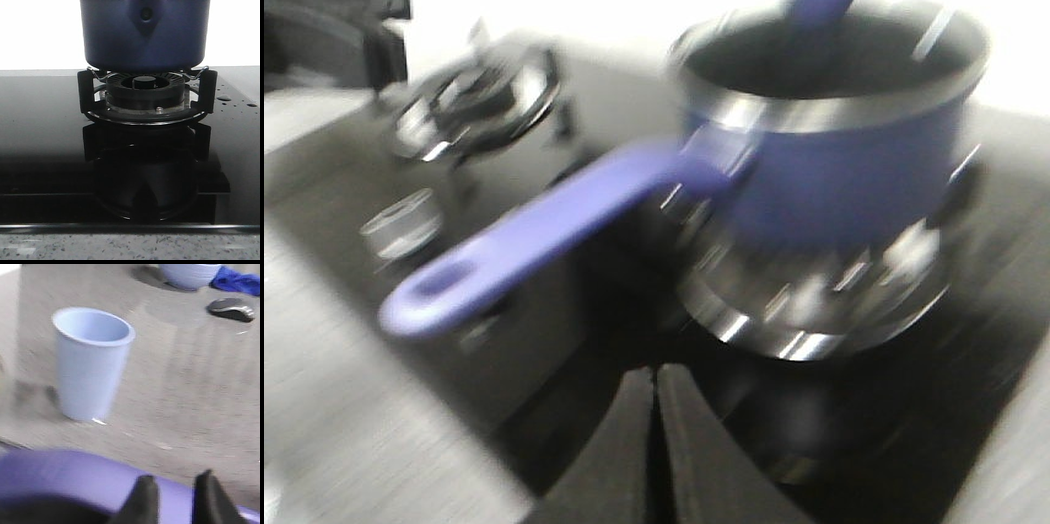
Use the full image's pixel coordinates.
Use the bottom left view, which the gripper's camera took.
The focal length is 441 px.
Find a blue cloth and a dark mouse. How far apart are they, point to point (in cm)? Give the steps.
Blue cloth: pixel (247, 282), depth ≈ 111.9 cm
Dark mouse: pixel (231, 309), depth ≈ 90.3 cm
Gap across the image ≈ 12.3 cm
Depth gap = 111.9 − 90.3 = 21.6 cm
Straight-line distance = √(gap across the image² + depth gap²) = √(12.3² + 21.6²) = 24.9 cm
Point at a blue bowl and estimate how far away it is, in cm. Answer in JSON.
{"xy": [188, 264], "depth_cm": 94.7}
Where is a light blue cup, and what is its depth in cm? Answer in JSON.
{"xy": [89, 363], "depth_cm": 46.0}
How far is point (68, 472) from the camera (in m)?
0.213
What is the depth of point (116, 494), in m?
0.208
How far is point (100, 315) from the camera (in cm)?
51.2
